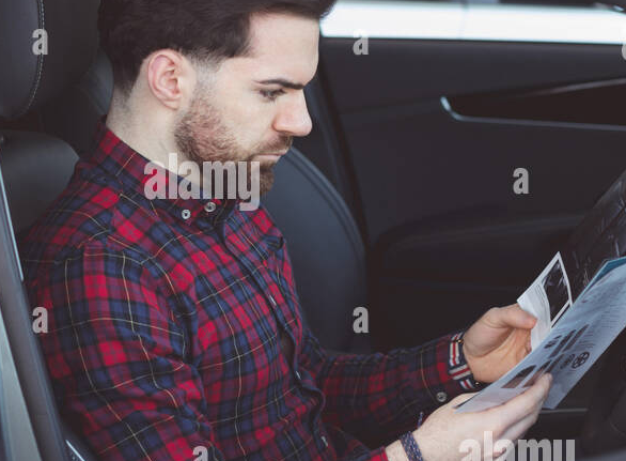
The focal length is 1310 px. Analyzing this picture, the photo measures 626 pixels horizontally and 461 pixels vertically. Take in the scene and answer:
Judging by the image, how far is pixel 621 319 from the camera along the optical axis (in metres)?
1.53

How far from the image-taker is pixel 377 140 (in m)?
3.29

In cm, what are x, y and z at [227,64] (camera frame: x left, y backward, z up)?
(12, -176, 22)

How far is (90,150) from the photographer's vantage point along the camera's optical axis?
70.6 inches

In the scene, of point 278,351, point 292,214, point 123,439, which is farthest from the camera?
point 292,214

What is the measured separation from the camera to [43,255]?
1.67 metres

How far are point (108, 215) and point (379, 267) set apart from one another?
1369 millimetres

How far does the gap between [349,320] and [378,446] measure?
0.59 m

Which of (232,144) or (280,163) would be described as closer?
(232,144)

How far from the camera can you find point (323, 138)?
3060 mm

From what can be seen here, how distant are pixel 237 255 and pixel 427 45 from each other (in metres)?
1.65

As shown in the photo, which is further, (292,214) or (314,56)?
(292,214)

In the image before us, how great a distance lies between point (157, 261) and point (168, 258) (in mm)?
22

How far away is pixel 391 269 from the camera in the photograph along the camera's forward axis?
299 centimetres

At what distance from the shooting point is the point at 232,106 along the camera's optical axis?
1767 mm

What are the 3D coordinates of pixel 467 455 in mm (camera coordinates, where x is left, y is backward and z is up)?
(-183, -1590, -268)

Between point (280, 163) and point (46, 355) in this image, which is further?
point (280, 163)

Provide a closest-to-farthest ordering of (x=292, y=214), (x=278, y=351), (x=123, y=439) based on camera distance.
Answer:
(x=123, y=439), (x=278, y=351), (x=292, y=214)

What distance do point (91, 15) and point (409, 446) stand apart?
746mm

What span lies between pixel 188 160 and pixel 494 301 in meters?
1.21

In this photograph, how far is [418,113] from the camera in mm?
3292

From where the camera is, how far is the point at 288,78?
5.86ft

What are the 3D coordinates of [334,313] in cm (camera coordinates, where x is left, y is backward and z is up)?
(-4, -264, -17)
